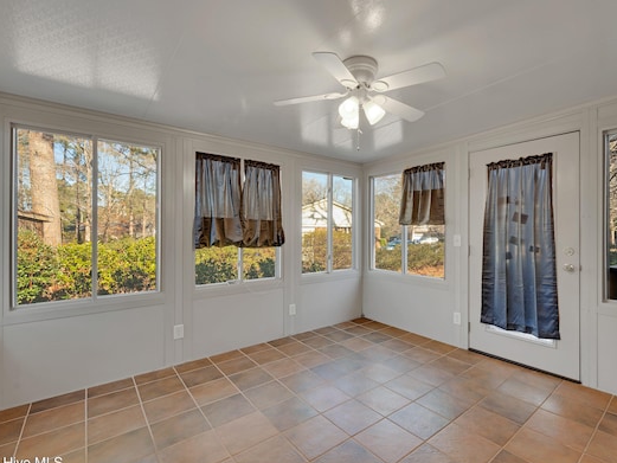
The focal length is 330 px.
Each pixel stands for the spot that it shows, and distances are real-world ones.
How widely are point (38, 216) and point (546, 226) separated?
4.23 meters

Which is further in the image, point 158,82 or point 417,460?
point 158,82

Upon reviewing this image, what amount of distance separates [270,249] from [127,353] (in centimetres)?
171

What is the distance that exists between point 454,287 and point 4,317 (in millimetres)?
3973

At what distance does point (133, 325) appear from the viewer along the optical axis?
308 cm

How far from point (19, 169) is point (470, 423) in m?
3.80

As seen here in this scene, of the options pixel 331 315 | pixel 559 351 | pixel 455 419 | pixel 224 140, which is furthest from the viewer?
pixel 331 315

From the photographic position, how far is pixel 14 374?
2628 millimetres

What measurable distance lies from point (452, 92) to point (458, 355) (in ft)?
8.30

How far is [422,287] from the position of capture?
12.7ft

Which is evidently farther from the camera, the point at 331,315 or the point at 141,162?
the point at 331,315

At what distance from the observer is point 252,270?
12.6 ft

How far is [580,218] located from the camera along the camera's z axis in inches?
99.5

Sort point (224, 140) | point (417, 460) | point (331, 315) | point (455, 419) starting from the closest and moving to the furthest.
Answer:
point (417, 460), point (455, 419), point (224, 140), point (331, 315)

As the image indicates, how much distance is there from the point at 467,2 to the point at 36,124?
3108 mm

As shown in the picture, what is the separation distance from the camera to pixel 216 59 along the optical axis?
199 centimetres

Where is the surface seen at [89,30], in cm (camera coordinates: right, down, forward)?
(-109, -102, 175)

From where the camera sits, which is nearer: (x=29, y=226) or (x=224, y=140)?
(x=29, y=226)

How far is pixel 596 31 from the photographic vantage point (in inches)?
60.4

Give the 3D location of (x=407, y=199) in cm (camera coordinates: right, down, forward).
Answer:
(127, -41, 402)

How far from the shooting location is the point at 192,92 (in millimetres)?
2478

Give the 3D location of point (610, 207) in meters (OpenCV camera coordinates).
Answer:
(2.42, -0.19, 2.40)

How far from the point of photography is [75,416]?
2.45 metres
